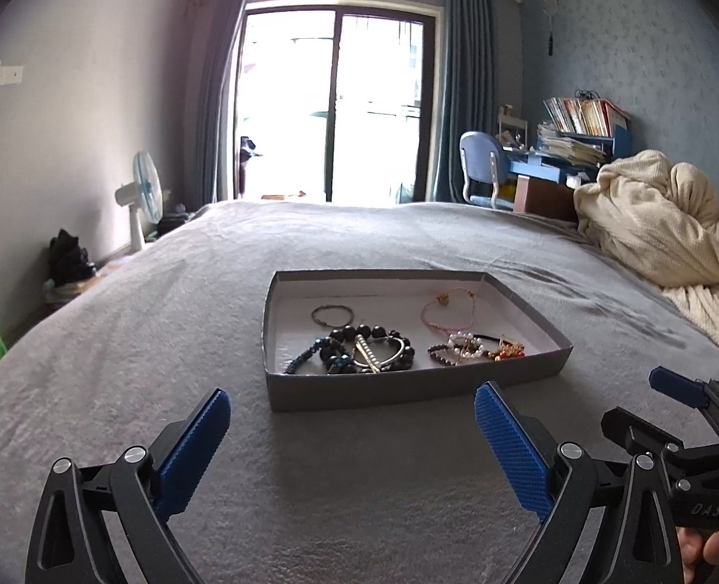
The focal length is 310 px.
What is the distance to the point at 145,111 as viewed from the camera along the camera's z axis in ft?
4.570

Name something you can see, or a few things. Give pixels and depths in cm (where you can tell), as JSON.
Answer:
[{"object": "fan", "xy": [143, 194], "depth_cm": 126.0}, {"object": "pink cord bracelet", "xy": [446, 311]}, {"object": "dark blue bead strand", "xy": [309, 353]}, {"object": "grey bedspread", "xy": [205, 323], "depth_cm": 30.0}, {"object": "cream blanket", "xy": [662, 224]}, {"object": "shallow grey box tray", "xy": [404, 388], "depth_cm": 21.5}]

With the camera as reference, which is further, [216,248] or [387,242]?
[387,242]

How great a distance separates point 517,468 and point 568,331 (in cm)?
36.3

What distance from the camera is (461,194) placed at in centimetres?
222.6

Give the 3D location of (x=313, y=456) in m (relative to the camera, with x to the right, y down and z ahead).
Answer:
(-0.029, 0.103, 0.171)

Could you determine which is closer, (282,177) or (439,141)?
(439,141)

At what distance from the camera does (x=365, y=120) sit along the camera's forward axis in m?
2.403

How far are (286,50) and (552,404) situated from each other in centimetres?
314.8

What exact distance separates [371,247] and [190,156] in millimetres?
2237

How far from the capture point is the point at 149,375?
0.210 meters

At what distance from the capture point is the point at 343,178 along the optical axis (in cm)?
264.8

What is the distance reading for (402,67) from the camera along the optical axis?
218.4 centimetres

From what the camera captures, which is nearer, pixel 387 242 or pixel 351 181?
pixel 387 242

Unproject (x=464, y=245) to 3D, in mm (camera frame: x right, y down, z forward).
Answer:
(246, -109, 681)

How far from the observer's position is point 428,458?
175 millimetres

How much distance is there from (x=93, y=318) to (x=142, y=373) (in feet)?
0.476

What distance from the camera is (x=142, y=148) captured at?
4.845 feet
